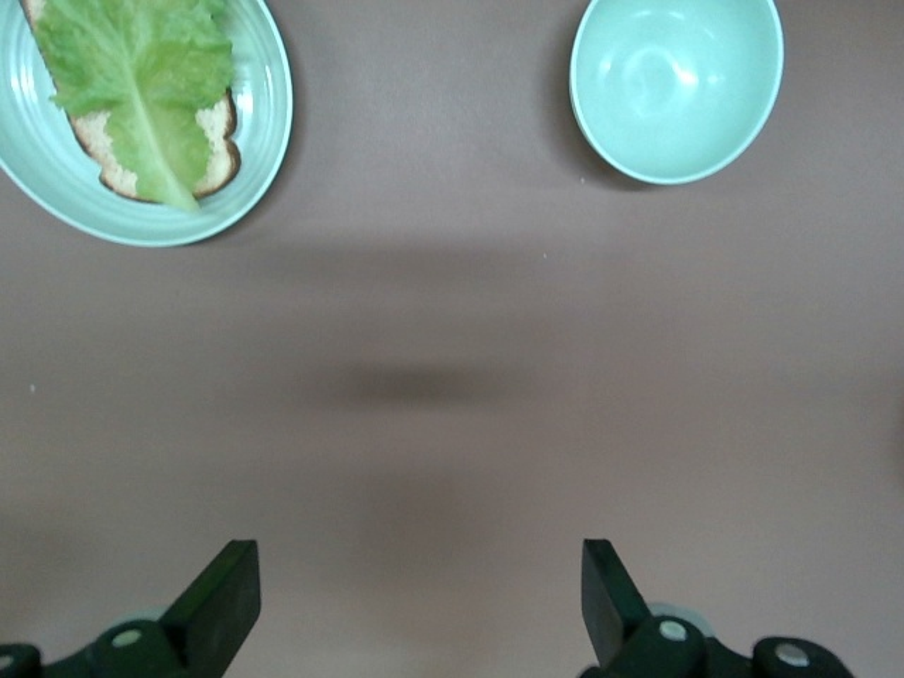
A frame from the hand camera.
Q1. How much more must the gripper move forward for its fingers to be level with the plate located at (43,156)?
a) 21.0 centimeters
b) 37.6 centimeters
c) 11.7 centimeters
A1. a) 21.0 centimeters

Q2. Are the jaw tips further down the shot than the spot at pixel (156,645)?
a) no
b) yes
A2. a) no

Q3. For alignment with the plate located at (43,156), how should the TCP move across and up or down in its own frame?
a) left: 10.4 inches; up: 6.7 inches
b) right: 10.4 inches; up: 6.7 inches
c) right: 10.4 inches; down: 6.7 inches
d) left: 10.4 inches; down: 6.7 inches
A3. a) left: 10.4 inches; up: 6.7 inches

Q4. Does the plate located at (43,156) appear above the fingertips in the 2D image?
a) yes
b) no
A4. a) yes

